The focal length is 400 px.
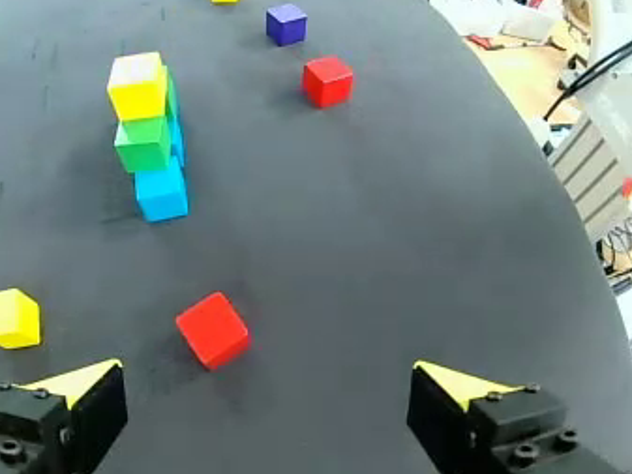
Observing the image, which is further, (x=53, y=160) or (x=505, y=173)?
(x=505, y=173)

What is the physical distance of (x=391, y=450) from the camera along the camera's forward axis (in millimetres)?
208

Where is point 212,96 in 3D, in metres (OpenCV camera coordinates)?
(-0.088, -0.122, 0.319)

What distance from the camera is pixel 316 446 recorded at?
8.08 inches

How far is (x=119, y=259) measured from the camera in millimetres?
242

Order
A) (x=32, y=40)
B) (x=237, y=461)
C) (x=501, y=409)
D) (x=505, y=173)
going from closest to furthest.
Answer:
(x=501, y=409), (x=237, y=461), (x=505, y=173), (x=32, y=40)

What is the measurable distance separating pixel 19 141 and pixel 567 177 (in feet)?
2.577

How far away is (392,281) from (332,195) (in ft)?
0.249

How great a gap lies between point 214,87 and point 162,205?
0.139 metres

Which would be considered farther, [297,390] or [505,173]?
[505,173]

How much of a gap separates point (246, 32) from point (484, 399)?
39.7 centimetres

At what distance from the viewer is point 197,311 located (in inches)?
8.06

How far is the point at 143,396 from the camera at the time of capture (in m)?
0.204

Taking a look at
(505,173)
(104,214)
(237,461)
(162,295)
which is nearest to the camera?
(237,461)

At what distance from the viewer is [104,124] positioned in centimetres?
29.3

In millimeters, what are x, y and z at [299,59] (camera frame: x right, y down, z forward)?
(-13, -171, 354)

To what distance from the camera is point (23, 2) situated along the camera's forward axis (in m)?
0.394

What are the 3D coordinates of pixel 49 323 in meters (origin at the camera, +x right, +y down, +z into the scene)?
(-0.174, 0.060, 0.214)

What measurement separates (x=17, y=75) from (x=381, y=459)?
49.2cm

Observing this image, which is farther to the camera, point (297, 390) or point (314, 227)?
point (314, 227)

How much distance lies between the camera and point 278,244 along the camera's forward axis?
0.858ft

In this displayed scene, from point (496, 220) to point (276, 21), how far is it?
27.0cm

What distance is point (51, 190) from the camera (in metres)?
0.259
